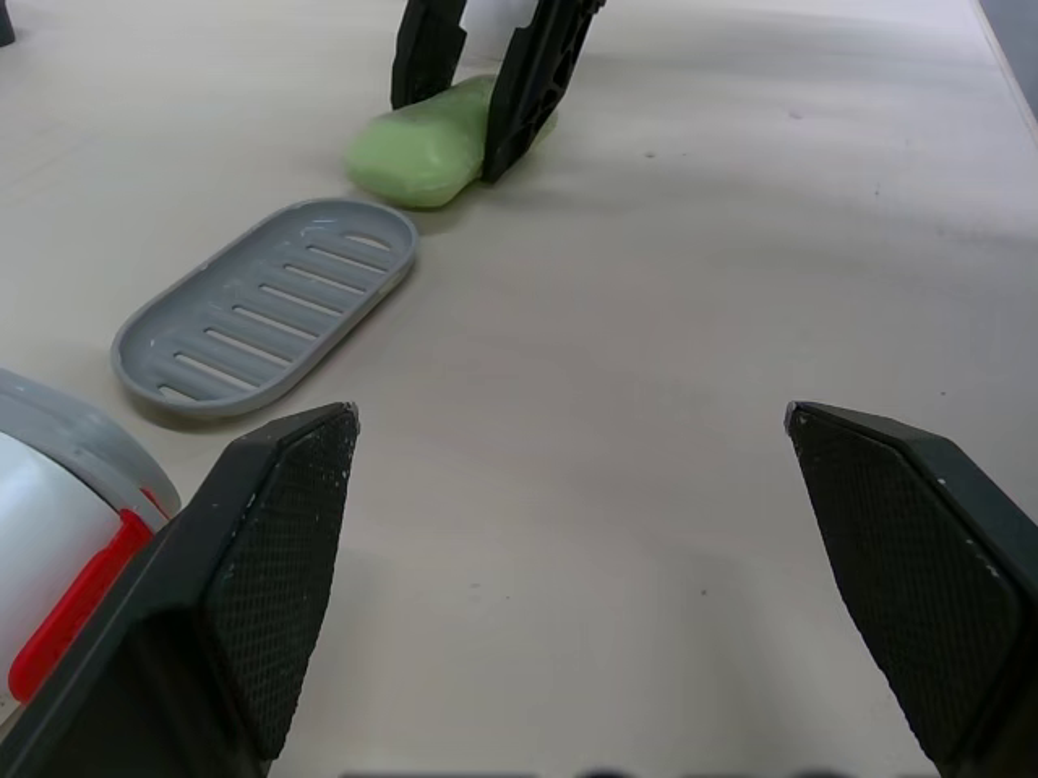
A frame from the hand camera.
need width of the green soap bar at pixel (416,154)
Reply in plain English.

Best guess: 52 mm.

